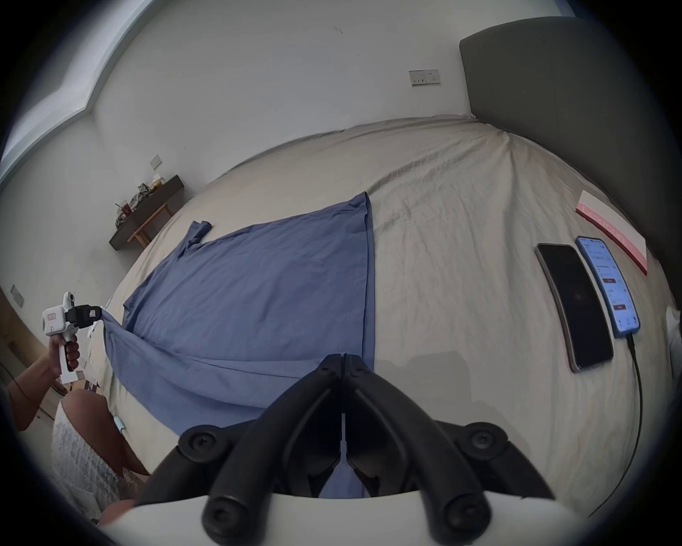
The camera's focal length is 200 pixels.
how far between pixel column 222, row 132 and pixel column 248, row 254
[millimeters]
1354 mm
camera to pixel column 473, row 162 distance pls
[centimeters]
34.9 cm
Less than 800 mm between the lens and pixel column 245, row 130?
Nope
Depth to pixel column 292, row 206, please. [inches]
16.1 in
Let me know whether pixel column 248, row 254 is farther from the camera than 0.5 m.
Nope
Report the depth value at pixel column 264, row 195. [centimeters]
53.1 cm
